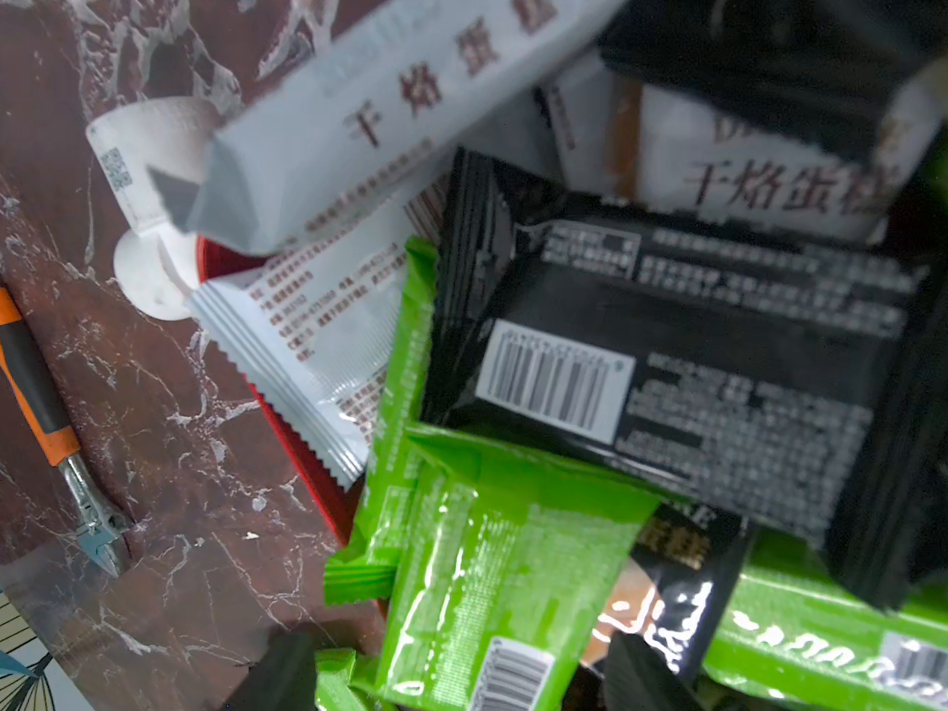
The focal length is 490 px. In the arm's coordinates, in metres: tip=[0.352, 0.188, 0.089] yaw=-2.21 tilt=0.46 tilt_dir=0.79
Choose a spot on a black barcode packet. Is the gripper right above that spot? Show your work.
Black barcode packet: pixel (683, 351)
Going straight down, the gripper lands at: (480, 619)
Offset right in the image ≈ 0.029 m
Offset up in the image ≈ 0.056 m
Image right, in the arm's axes = (cos(yaw), sin(yaw)) = (cos(-2.21), sin(-2.21)) = (-0.597, -0.803)
Image up, in the arm's axes = (-sin(yaw), cos(yaw)) = (0.803, -0.597)
Move = offset right · image right + offset up · image up = 0.029 · (-0.597, -0.803) + 0.056 · (0.803, -0.597) = (0.028, -0.057) m
Target = tip + move = (0.352, 0.188) + (0.028, -0.057) = (0.380, 0.131) m
Length of the move = √(0.028² + (-0.057)²) = 0.064 m
Lined up (within 0.02 m)? 0.064 ≥ 0.02, so no
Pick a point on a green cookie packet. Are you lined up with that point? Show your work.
Green cookie packet: pixel (524, 520)
Going straight down, the gripper lands at: (480, 619)
Offset right in the image ≈ 0.008 m
Offset up in the image ≈ 0.025 m
Image right, in the arm's axes = (cos(yaw), sin(yaw)) = (cos(-2.21), sin(-2.21)) = (-0.597, -0.803)
Image up, in the arm's axes = (-sin(yaw), cos(yaw)) = (0.803, -0.597)
Move = offset right · image right + offset up · image up = 0.008 · (-0.597, -0.803) + 0.025 · (0.803, -0.597) = (0.015, -0.021) m
Target = tip + move = (0.352, 0.188) + (0.015, -0.021) = (0.367, 0.167) m
Length of the move = √(0.015² + (-0.021)²) = 0.026 m
Lined up (within 0.02 m)? 0.026 ≥ 0.02, so no
